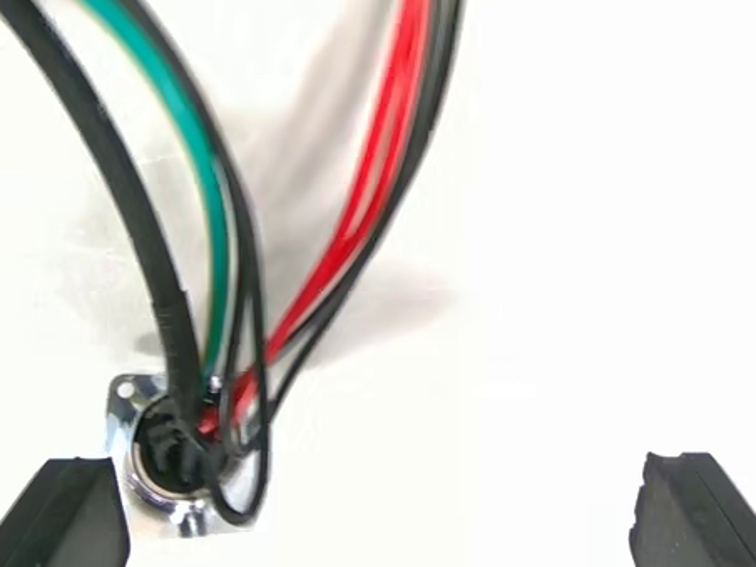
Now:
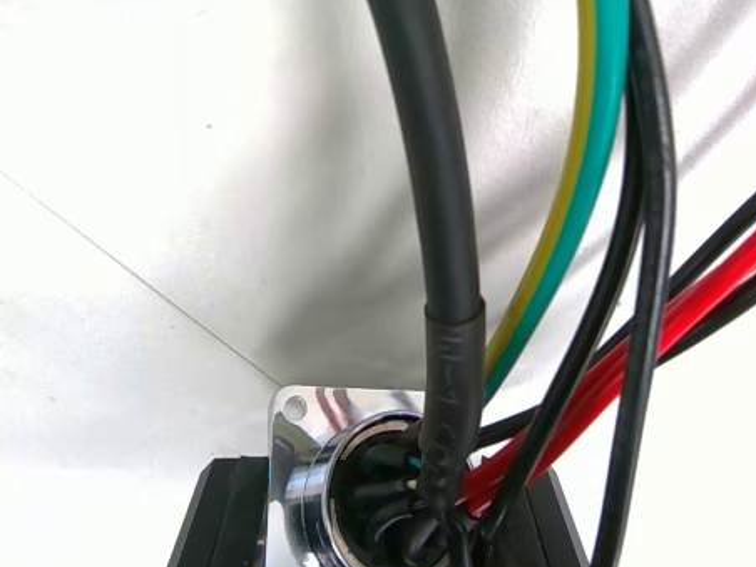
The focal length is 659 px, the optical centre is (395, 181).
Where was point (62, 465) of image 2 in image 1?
out of view
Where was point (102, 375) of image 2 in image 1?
out of view
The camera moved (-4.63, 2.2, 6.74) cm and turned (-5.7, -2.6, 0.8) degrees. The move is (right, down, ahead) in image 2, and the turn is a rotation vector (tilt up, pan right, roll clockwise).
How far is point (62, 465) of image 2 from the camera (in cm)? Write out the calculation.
Match in image 1: out of view, so can't triangulate
Estimated depth ≈ 11.6 cm
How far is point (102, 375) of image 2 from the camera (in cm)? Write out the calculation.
Match in image 1: out of view, so can't triangulate
Estimated depth ≈ 10.1 cm
